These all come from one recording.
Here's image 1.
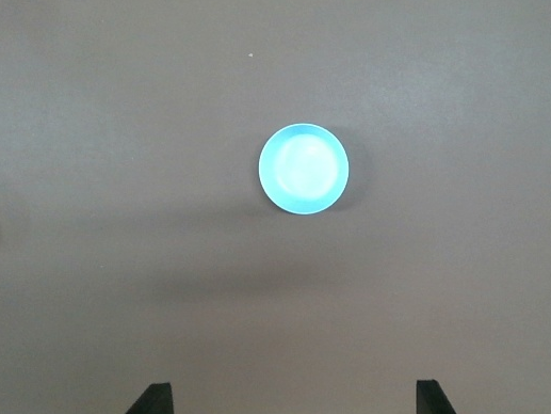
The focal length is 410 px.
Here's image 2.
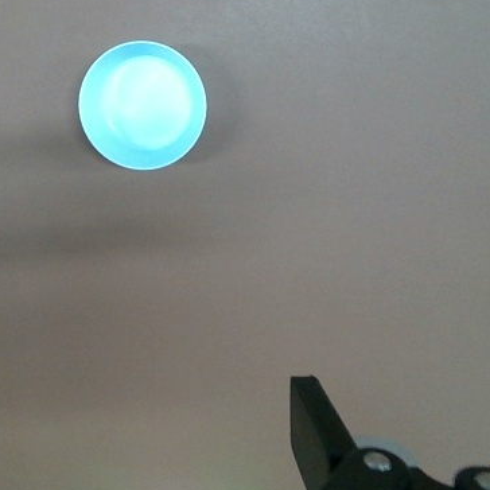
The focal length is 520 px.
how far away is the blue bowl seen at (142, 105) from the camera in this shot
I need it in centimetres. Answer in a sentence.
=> I'd estimate 52.7 cm.
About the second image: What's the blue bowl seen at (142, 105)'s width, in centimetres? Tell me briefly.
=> Approximately 12.6 cm.
